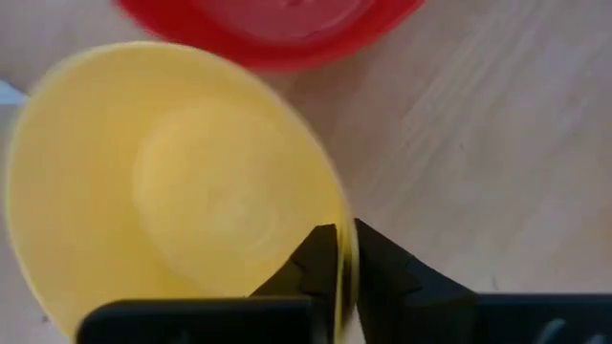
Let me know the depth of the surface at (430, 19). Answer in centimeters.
12.2 cm.
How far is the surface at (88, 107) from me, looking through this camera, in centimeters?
10.4 cm.
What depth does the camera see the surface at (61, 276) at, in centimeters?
11.3 cm.
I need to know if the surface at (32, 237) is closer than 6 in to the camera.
Yep.
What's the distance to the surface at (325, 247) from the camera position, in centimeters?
8.1 cm.
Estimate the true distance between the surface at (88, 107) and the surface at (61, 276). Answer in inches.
2.5 in.
